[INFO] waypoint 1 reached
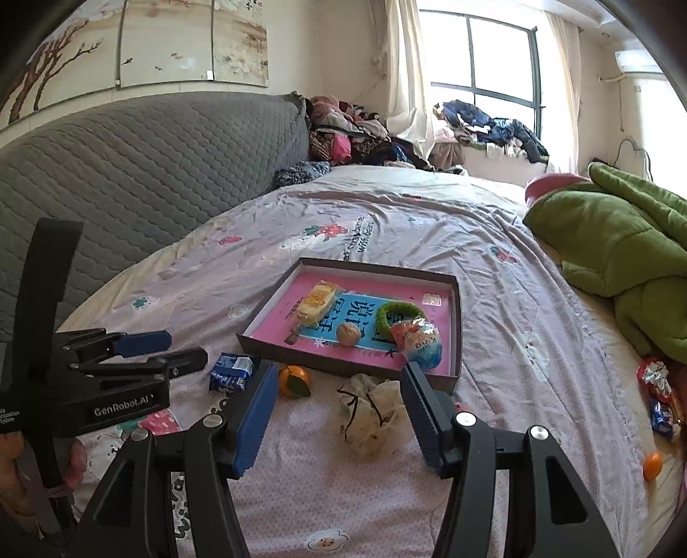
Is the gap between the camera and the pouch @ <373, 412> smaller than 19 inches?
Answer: Yep
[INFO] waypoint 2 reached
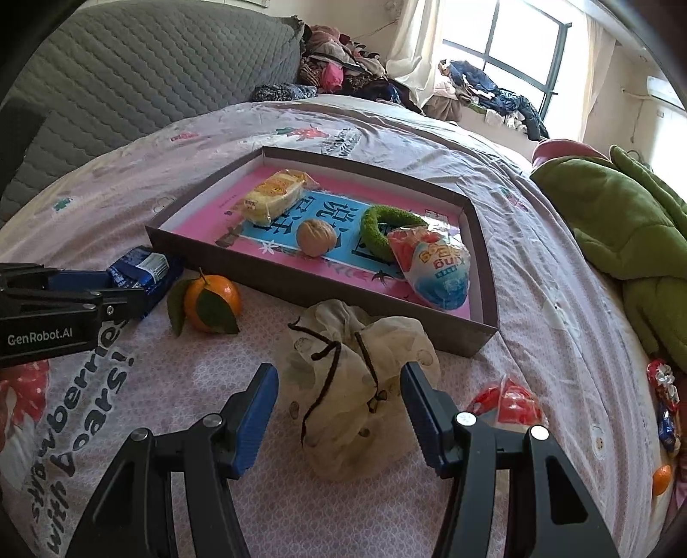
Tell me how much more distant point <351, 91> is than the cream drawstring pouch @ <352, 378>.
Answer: 48 inches more distance.
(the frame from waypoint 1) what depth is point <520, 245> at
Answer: Estimated at 22 inches.
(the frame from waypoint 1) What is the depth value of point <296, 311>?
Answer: Roughly 17 inches.
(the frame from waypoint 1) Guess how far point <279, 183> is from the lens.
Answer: About 50 inches from the camera.
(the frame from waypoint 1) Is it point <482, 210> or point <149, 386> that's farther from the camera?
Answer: It's point <482, 210>.
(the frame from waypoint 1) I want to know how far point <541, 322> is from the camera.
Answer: Point <541, 322> sits about 14 inches away.
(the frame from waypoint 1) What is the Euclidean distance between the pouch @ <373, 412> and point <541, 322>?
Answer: Approximately 13 inches.
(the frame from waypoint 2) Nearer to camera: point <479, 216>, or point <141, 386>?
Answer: Point <141, 386>, by the look of it.
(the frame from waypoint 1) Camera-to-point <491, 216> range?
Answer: The camera is 28 inches from point <491, 216>.
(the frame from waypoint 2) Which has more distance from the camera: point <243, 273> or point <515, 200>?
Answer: Point <515, 200> is further away.
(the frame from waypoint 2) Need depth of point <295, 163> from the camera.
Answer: Somewhere near 13 inches.
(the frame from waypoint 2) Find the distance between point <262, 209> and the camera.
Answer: The camera is 9 inches from point <262, 209>.
